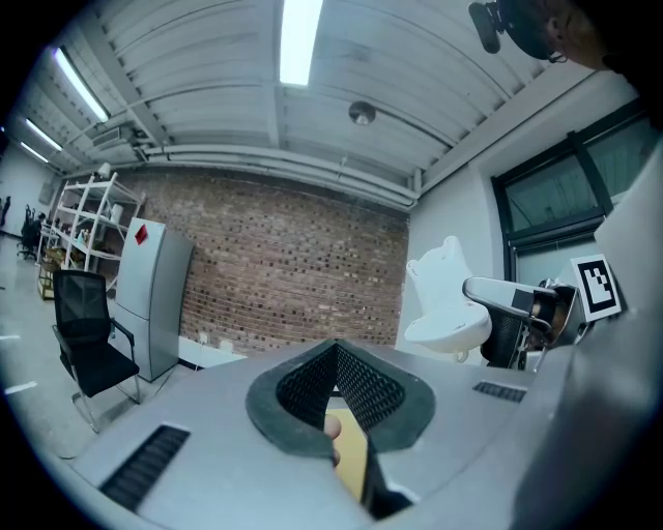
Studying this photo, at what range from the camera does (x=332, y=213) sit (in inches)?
70.36

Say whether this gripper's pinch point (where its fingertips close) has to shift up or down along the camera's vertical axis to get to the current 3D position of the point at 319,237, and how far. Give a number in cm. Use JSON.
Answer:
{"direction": "up", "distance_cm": 33.9}

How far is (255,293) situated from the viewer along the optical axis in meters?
1.511

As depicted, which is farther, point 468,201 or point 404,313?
point 404,313

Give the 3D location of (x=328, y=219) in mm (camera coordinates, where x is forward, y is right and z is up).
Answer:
(1769, -31, 500)

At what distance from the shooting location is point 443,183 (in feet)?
4.642

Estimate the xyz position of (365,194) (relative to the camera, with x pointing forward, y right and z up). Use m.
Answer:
(1.753, 0.400, 0.825)

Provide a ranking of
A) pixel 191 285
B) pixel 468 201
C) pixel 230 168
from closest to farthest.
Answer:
pixel 468 201 → pixel 191 285 → pixel 230 168

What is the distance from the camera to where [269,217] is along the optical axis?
5.358 ft

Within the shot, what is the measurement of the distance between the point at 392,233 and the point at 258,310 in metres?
1.817

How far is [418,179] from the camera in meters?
1.577

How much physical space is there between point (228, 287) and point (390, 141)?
225.3 cm

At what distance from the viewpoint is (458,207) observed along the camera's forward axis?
1.204 m

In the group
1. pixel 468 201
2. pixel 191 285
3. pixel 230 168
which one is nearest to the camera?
pixel 468 201

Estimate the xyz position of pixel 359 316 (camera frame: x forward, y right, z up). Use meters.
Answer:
(1.705, 0.322, -0.605)

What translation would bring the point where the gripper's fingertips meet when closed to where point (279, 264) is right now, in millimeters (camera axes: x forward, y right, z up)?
(1488, -559, 39)

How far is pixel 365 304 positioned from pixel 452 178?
1699 millimetres

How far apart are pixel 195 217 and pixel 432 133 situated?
8.697 ft

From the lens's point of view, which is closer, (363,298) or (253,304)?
(253,304)

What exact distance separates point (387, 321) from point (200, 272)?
2214 millimetres

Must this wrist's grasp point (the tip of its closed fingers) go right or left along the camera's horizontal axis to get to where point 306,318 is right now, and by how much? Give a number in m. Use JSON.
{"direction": "left", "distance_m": 0.276}

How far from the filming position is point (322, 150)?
158.9cm

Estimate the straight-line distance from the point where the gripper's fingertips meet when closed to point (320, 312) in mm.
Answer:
1593

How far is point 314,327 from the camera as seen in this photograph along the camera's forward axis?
1.591 metres

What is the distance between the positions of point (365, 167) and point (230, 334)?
2473mm

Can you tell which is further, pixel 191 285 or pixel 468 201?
pixel 191 285

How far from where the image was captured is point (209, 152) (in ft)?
4.101
